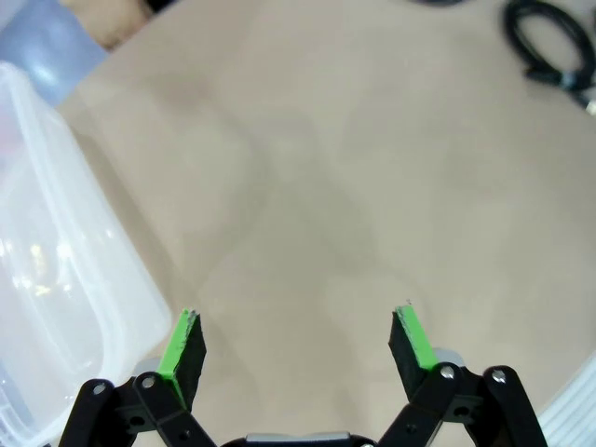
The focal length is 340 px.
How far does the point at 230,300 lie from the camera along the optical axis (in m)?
0.28

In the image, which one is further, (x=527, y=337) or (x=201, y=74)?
(x=201, y=74)

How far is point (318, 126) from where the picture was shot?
28.4cm

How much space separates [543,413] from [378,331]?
7.88 inches

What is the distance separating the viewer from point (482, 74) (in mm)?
272

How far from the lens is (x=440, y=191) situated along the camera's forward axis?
0.873 ft

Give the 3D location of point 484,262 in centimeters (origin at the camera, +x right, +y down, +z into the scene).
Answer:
(15.9, 2.7, 25.6)

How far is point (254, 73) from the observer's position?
0.974 feet

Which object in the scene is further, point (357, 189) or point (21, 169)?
point (21, 169)

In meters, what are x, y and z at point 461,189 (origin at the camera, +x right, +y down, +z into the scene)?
(0.140, -0.035, 0.264)

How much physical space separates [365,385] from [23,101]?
378 mm

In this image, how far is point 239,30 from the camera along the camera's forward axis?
1.001 feet

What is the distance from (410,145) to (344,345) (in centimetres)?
17.7

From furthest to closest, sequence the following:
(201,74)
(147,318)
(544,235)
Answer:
(201,74) → (544,235) → (147,318)

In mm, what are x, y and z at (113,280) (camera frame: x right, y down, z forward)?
(-119, 33, 195)

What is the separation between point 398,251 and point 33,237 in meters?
0.38

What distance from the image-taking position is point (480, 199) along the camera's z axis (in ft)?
0.86

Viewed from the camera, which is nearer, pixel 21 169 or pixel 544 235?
pixel 544 235

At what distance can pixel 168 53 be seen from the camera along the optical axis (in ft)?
1.03

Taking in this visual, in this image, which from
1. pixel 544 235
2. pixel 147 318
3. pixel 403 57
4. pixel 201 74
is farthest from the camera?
pixel 201 74

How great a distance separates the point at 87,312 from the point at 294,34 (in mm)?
344

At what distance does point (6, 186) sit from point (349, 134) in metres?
0.41

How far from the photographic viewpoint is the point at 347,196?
27.5 cm
